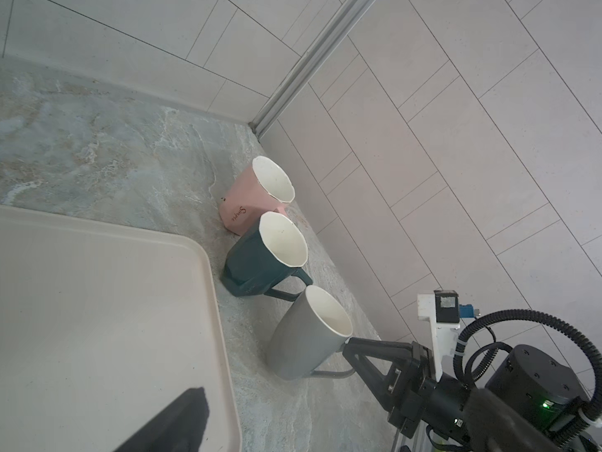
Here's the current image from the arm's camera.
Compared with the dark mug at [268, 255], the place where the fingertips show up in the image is lower.
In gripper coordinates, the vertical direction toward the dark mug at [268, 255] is down.
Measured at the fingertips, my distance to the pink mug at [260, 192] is 34.9 cm.
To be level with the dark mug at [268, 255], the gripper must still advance 23.2 cm.
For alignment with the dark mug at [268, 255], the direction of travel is left.
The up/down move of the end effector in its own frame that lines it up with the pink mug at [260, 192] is 3.3 cm down.
